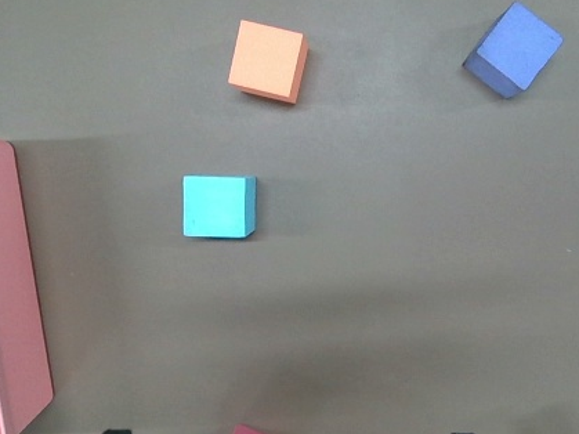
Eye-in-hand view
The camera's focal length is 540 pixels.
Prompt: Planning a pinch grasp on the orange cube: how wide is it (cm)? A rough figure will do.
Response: 7

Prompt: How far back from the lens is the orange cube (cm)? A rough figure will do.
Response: 50

